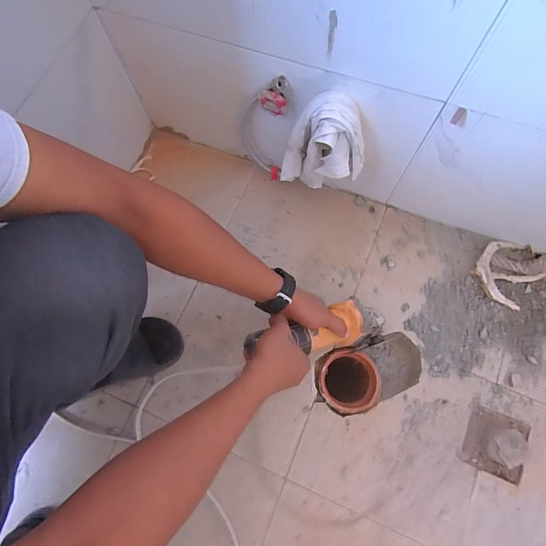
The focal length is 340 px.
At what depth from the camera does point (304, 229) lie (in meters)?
0.738

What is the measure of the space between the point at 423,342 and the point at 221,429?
1.518 ft

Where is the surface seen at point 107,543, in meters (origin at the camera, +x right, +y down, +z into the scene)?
(-0.128, 0.210, 0.265)

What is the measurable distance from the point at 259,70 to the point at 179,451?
1.768 feet

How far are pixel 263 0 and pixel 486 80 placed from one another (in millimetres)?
300

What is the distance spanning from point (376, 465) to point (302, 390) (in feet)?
0.590

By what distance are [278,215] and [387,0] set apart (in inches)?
16.73

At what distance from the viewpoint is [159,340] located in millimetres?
635

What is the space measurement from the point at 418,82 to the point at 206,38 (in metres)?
0.323

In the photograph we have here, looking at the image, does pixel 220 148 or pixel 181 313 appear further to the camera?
pixel 220 148

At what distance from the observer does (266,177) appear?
78.3 centimetres

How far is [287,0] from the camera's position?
0.424m

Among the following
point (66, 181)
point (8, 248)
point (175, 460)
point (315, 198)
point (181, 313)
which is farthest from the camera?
point (315, 198)

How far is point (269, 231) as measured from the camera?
2.416ft

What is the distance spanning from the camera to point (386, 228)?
0.732 m

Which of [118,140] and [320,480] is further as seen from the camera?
[118,140]

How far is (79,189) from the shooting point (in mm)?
298

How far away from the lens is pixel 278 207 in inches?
30.02

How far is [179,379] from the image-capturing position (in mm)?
650

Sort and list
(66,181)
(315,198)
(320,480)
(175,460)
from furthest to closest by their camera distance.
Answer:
1. (315,198)
2. (320,480)
3. (175,460)
4. (66,181)

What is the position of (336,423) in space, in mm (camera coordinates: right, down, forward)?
(117, 274, 622)

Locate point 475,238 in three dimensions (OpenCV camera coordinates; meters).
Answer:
(0.435, -0.073, 0.734)

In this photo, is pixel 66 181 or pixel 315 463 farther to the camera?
pixel 315 463
